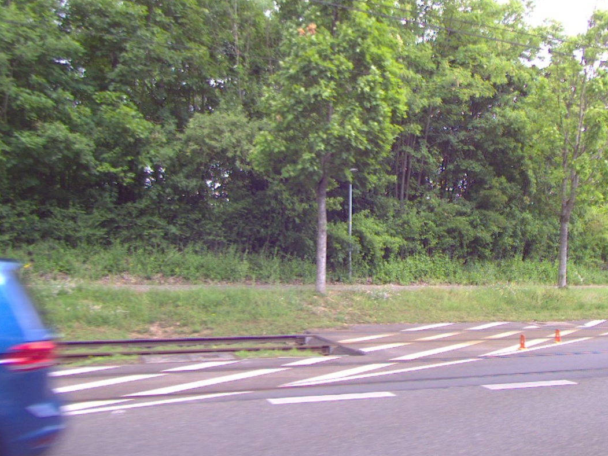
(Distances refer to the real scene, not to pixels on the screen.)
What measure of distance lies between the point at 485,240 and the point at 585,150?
5691 millimetres

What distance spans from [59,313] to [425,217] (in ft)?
69.3

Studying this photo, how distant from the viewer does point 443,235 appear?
24072mm

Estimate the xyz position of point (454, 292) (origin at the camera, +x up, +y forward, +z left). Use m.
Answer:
(-1.97, 17.73, -4.78)

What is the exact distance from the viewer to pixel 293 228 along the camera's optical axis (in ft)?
68.4

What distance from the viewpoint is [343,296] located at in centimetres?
1604

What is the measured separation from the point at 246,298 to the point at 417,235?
1133cm

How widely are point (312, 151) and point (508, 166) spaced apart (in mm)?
20026

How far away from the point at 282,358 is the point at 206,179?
1148 cm

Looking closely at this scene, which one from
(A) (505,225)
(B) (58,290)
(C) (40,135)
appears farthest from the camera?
(A) (505,225)

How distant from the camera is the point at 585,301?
18.4 metres

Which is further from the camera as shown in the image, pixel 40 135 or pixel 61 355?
pixel 40 135

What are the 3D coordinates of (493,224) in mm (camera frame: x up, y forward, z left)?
(111, 24193, -8130)

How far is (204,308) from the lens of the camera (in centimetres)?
1419

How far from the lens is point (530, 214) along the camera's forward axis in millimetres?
27409

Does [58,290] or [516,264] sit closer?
[58,290]

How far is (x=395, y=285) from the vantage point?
17.9m

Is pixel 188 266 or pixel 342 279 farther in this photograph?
pixel 342 279

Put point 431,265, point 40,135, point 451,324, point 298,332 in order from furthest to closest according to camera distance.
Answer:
point 431,265 → point 40,135 → point 451,324 → point 298,332

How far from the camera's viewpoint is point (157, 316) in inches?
166

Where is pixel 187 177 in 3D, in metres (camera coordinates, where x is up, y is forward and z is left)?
(1.56, 18.91, 3.80)

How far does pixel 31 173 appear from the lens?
18.0m

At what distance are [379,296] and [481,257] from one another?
10.6 metres
